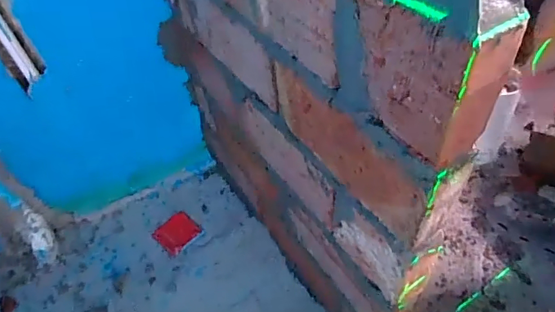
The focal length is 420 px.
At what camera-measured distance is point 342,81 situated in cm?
34.4

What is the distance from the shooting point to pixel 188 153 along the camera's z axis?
36.17 inches

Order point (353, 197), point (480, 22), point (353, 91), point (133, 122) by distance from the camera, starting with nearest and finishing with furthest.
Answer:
point (480, 22) → point (353, 91) → point (353, 197) → point (133, 122)

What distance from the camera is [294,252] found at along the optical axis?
2.305ft

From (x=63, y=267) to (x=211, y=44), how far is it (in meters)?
0.502

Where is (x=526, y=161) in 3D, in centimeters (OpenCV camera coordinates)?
(48.2, 1.0, 81.0)

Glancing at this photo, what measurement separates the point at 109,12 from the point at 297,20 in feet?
1.422

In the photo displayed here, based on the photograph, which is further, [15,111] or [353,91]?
[15,111]

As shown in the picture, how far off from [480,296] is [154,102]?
67.1 cm

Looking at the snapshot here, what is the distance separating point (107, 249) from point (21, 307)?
0.162 metres

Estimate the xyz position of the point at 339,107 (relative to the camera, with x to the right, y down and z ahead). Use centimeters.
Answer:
(5.4, -4.3, 36.7)

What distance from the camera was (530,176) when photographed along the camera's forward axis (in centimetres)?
79.8

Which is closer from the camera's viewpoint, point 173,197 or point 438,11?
point 438,11

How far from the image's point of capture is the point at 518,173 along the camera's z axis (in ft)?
2.640

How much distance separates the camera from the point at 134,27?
0.702m

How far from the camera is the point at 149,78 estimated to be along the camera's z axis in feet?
2.533

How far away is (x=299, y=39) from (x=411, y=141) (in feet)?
0.464

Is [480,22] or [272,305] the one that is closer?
[480,22]

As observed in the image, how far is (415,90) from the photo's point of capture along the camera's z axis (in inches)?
10.73

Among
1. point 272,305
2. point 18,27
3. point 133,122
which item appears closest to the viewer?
point 18,27

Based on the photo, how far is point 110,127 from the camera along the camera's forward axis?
0.782 metres

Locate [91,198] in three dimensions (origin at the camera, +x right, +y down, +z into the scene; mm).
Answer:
(-369, 84, 837)

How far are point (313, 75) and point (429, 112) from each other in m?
0.138
